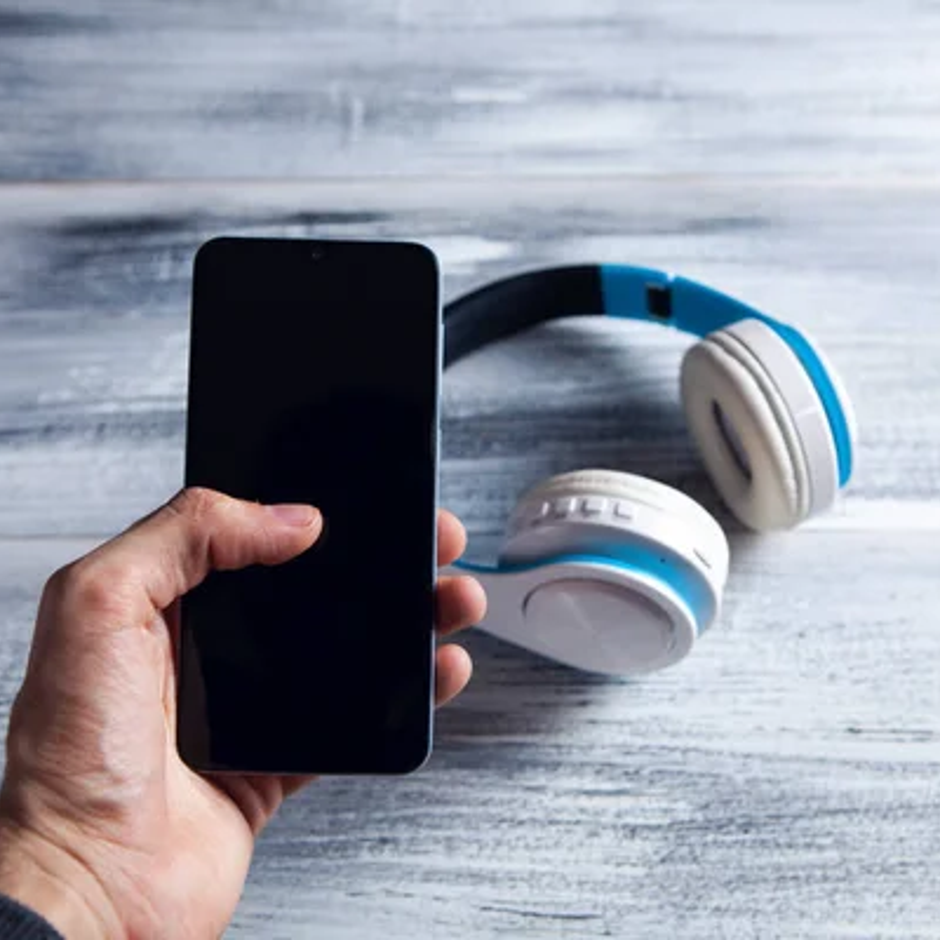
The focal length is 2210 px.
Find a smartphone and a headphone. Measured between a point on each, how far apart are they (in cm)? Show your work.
Smartphone: at (341, 454), depth ~ 69.3 cm
Headphone: at (642, 529), depth ~ 69.9 cm
Offset across the image ~ 9.8 cm
Depth offset = 69.9 - 69.3 = 0.6 cm
Total distance = sqrt(offset across the image**2 + depth offset**2) = sqrt(9.8**2 + 0.6**2) = 9.8 cm
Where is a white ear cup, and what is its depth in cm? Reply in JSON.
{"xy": [607, 572], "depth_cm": 70.1}
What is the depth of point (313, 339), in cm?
69.3
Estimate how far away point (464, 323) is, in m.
0.769
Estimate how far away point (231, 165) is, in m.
0.827
